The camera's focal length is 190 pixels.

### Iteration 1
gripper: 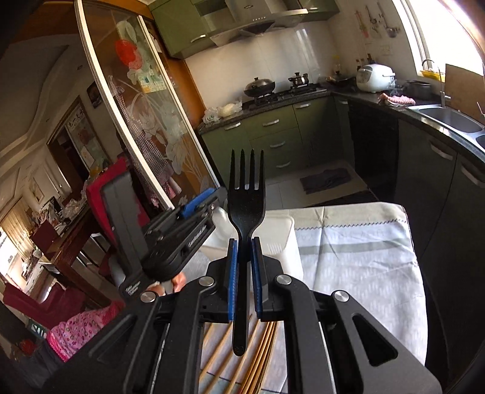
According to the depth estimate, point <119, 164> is 99 centimetres from the camera.

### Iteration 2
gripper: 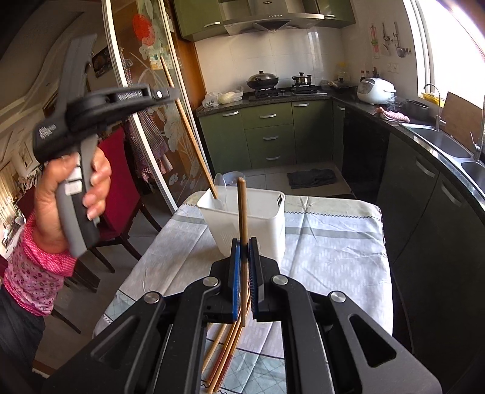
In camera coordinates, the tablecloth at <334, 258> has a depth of 34 centimetres.
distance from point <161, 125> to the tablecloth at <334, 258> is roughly 116 centimetres

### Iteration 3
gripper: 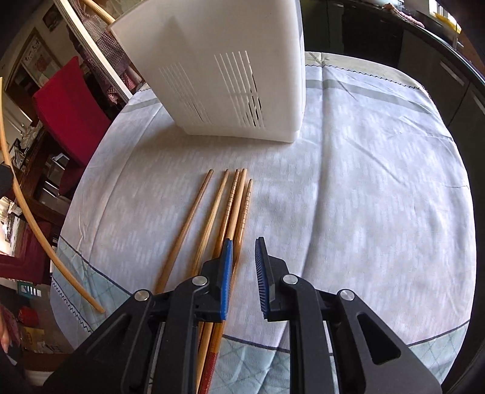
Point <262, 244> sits 11 centimetres from the camera.
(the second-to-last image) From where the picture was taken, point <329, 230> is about 40 centimetres away.

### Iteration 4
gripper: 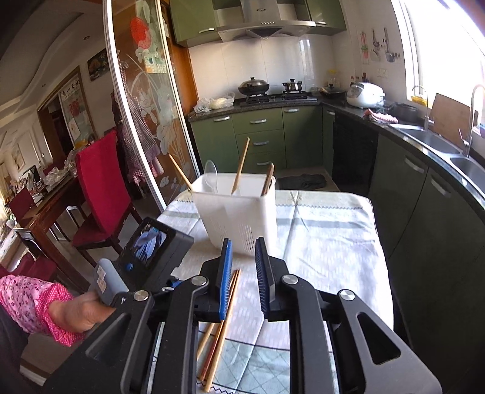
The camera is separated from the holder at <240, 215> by 30 centimetres.

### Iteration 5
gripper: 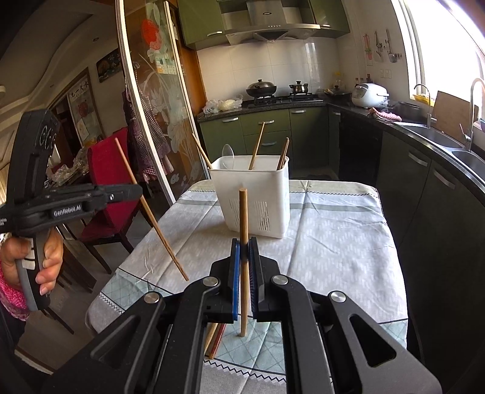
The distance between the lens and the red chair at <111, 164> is 92 centimetres.
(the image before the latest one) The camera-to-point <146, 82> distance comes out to 92 centimetres.
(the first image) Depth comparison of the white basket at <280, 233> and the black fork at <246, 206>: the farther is the white basket.
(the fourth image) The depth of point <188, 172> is 161 centimetres.
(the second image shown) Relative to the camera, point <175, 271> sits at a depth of 40 centimetres.
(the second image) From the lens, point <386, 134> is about 73 centimetres away.
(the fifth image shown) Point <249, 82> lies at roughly 187 centimetres from the camera.
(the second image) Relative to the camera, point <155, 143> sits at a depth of 105 centimetres.
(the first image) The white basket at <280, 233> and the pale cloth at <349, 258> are 19 centimetres apart.
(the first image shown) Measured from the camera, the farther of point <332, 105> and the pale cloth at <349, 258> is point <332, 105>.
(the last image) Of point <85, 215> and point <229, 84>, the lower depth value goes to point <85, 215>.
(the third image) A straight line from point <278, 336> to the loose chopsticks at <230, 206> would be 11 centimetres long.
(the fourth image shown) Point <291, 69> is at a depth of 171 centimetres.
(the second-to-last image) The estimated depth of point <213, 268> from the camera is 9 centimetres.
